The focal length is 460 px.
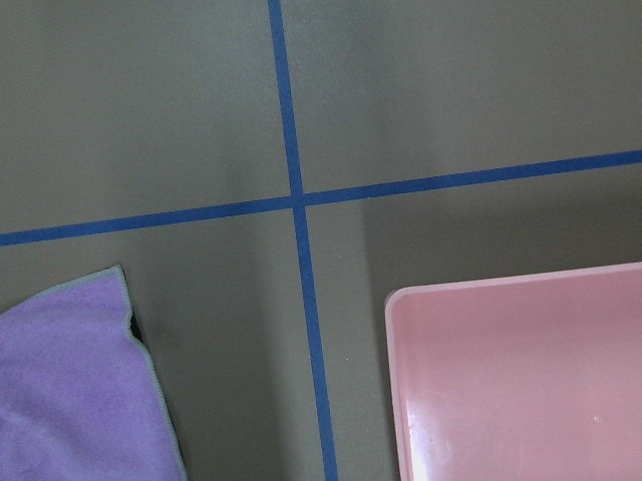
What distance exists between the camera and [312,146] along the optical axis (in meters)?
0.375

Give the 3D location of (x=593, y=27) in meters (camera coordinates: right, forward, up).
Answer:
(0.217, 0.370, 0.170)

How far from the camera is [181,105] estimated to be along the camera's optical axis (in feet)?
1.245

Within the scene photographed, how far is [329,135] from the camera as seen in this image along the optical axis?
0.374 meters

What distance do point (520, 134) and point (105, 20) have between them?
0.352 m

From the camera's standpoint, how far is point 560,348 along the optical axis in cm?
35.8

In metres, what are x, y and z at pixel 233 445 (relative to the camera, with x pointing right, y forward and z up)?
(-0.071, 0.369, -0.165)

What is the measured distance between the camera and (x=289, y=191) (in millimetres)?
374

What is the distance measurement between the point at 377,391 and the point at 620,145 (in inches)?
10.76

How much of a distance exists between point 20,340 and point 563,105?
1.541ft

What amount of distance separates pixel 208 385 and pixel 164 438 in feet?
0.177

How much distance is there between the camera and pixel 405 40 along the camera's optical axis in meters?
0.375

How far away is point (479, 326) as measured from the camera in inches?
14.23

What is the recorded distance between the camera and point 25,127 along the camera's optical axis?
0.383m

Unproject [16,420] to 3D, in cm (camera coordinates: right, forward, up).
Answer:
(-23.8, 35.9, -14.1)

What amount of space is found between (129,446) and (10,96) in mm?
304

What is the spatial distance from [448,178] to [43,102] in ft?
1.110

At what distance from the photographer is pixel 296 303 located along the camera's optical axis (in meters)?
0.371
